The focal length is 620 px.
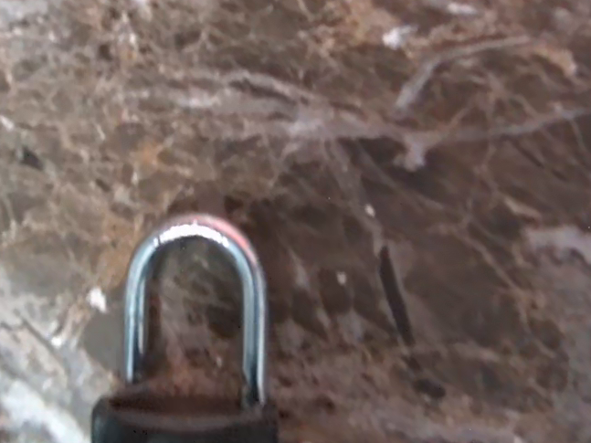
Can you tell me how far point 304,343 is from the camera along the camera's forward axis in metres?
0.114

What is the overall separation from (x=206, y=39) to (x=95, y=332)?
0.055 meters

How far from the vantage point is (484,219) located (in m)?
0.115

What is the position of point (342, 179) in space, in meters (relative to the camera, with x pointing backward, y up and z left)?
(-0.113, 0.007, -0.008)

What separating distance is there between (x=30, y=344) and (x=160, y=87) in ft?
0.168

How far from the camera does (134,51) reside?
110mm

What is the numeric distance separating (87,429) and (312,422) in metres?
0.041

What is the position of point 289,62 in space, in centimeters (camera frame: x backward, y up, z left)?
(-11.2, 2.8, 0.2)

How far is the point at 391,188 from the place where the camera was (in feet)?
0.374

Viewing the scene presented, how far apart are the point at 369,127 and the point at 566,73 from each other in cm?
3.6

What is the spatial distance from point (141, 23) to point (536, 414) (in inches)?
3.79

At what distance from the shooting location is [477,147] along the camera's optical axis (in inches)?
4.50

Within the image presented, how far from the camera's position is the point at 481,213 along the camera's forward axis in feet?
0.377

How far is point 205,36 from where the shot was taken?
111 mm

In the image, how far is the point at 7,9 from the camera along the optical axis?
10.9cm

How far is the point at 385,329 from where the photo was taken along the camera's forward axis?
115 mm

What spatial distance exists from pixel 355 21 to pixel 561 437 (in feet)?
0.253

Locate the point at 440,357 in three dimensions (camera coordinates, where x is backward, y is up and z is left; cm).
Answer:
(-11.6, -2.2, -2.5)
